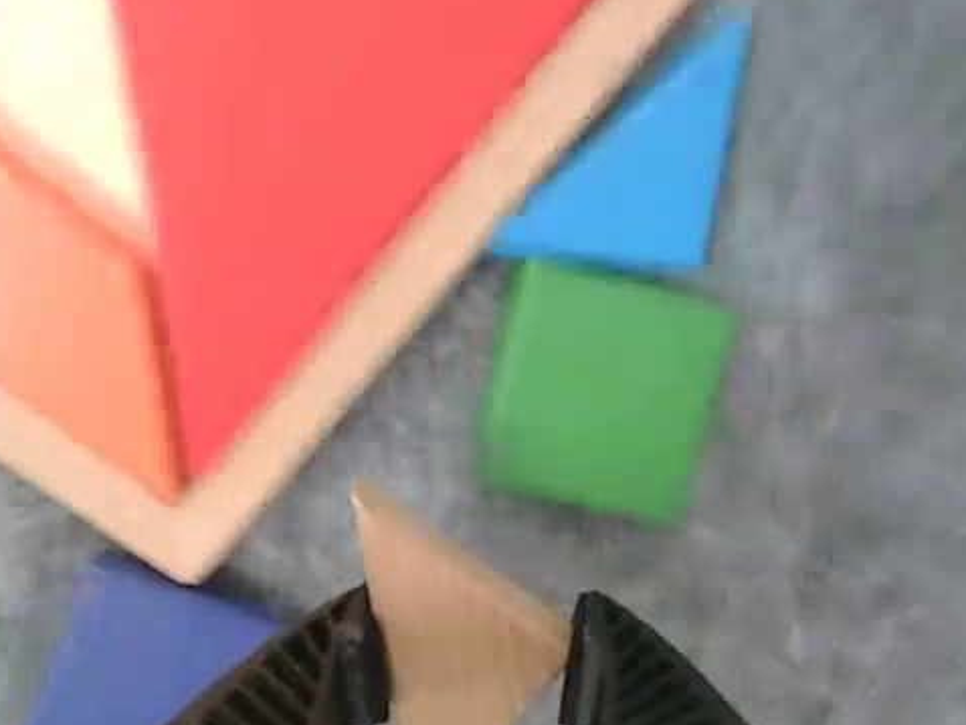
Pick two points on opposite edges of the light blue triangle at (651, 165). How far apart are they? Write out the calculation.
Actual size ≈ 2.4 cm
Endpoints: (606, 120), (713, 227)
Apparent size = sqrt((713 - 606)^2 + (227 - 120)^2) = 151 px
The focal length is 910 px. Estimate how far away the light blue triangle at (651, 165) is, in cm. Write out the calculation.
Distance = focal length * actual size / apparent size = 910 * 2.4 / 151 = 14.5 cm
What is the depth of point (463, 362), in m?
0.153
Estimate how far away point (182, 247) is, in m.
0.132
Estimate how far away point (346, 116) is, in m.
0.131
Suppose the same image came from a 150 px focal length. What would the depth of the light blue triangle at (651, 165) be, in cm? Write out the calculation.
Distance = focal length * actual size / apparent size = 150 * 2.4 / 151 = 2.4 cm
